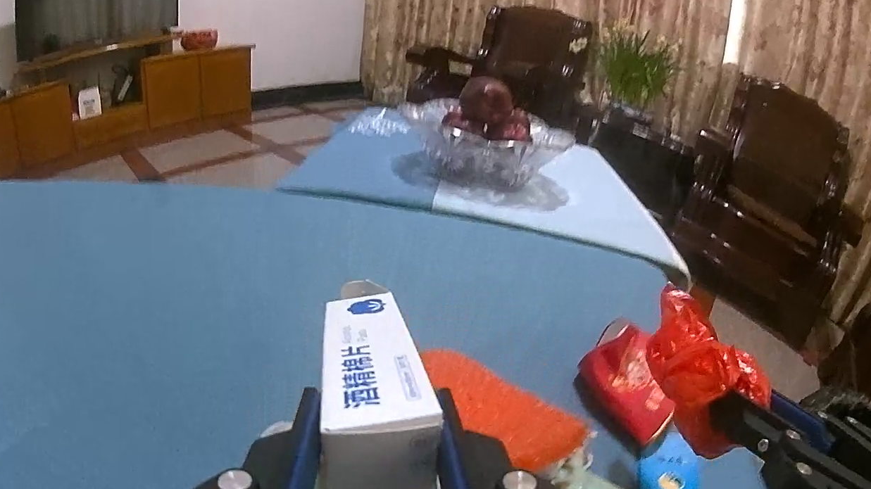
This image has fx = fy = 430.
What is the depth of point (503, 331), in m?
0.343
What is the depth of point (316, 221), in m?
0.472
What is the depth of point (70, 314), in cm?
31.6
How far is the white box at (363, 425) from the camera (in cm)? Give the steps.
Physical size: about 2.9 cm
Edge pixels: (319, 425), (442, 427)
Size in pixels = sqrt((442 - 319)^2 + (427 - 425)^2) = 123 px
Distance from the camera = focal length * physical size / size in pixels = 430 * 2.9 / 123 = 10.1 cm
